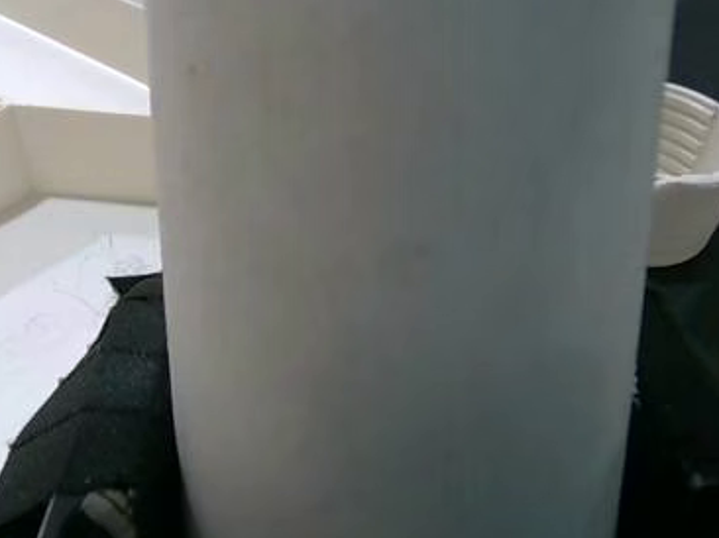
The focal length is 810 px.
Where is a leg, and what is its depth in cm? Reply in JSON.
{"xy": [401, 218], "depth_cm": 5.3}
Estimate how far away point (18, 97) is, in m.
0.291
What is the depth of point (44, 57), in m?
0.313
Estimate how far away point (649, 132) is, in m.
0.058
